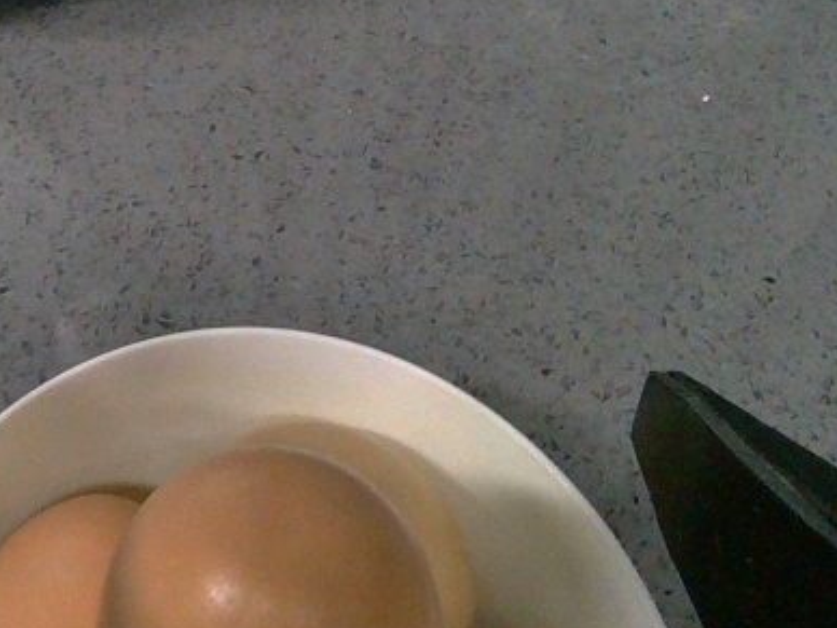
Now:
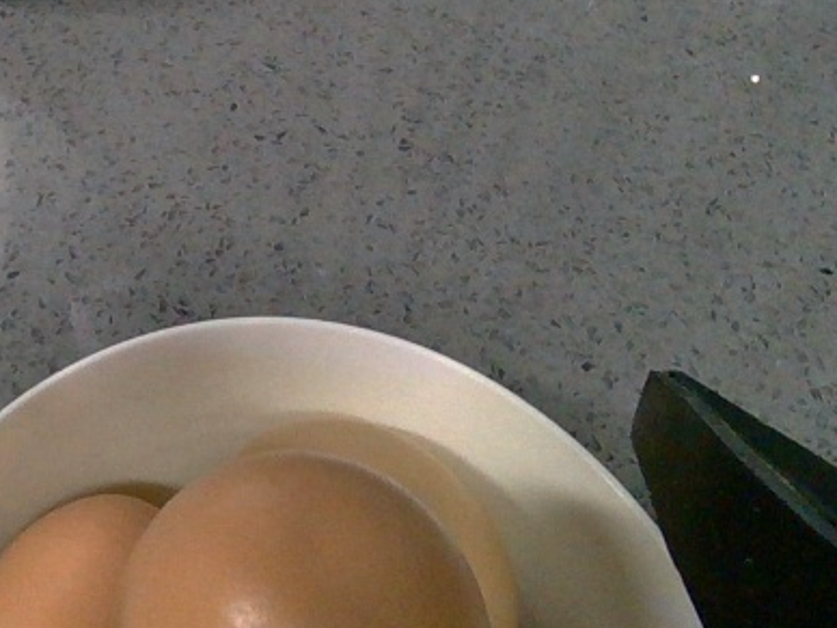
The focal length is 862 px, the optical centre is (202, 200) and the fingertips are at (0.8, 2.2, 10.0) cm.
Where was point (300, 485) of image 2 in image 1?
[270, 474]
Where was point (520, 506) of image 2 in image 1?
[477, 498]
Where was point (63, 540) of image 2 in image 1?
[53, 537]
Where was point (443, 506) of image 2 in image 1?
[406, 499]
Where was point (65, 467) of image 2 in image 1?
[53, 471]
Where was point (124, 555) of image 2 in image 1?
[109, 545]
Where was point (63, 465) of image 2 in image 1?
[51, 469]
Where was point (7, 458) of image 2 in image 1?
out of view
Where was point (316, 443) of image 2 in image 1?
[286, 441]
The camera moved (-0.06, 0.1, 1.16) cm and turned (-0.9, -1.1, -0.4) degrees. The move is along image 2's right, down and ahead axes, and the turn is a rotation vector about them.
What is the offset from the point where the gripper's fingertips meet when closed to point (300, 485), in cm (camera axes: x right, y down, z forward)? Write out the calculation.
In image 1: (270, 474)
Lens distortion: small
Without the rotation = (270, 474) rotated by (0.9, 1.1, 0.4) degrees = (284, 460)
Parallax in y = 460 - 485 = -25 px
Pixels from centre = 460 - 200 = 260 px
Depth = (focal length * move down - pixels from centre * move ahead) / parallax = (862 * 0.1 - 260 * 1.16) / (-25) = (86.2 - 301.6) / (-25) = -215.4 / (-25) = 8.6 cm
Right of the camera = (x - centre x) * depth / focal length = (300 - 202) * 8.6 / 862 = 1.0 cm
Down from the camera = (y - centre y) * depth / focal length = (485 - 200) * 8.6 / 862 = 2.8 cm
Offset = (right, down, depth) - fingertips = (1.0, 2.8, 8.6) - (0.8, 2.2, 10.0) = (0.2, 0.6, -1.4) cm
Between the fingers? yes
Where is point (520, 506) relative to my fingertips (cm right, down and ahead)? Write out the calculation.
In image 1: (477, 498)
Lens distortion: small
Without the rotation = (477, 498) rotated by (0.9, 1.1, 0.4) degrees = (492, 487)
Parallax in x = 492 - 520 = -28 px
Pixels from centre = 492 - 202 = 290 px
Depth = (focal length * move right - pixels from centre * move ahead) / parallax = (862 * (-0.06) - 290 * 1.16) / (-28) = (-51.72 - 336.4) / (-28) = -388.12 / (-28) = 13.9 cm
Right of the camera = (x - centre x) * depth / focal length = (520 - 202) * 13.9 / 862 = 5.1 cm
Down from the camera = (y - centre y) * depth / focal length = (506 - 200) * 13.9 / 862 = 4.9 cm
Offset = (right, down, depth) - fingertips = (5.1, 4.9, 13.9) - (0.8, 2.2, 10.0) = (4.3, 2.7, 3.9) cm
Between the fingers? no
